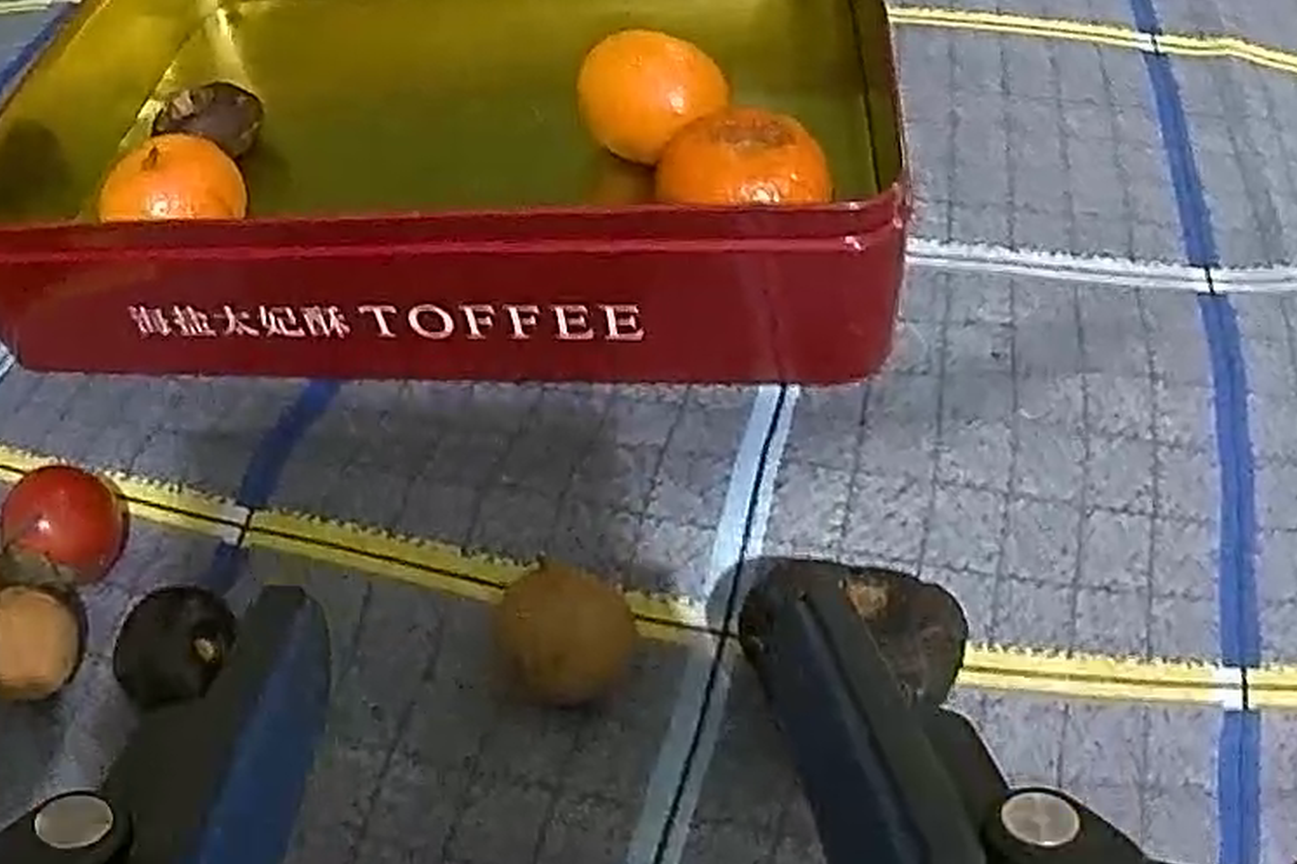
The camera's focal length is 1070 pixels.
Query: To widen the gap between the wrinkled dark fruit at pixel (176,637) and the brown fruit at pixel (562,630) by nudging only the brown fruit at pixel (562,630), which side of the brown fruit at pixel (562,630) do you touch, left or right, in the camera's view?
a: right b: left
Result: b
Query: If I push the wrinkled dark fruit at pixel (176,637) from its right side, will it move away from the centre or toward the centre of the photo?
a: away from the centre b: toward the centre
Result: a
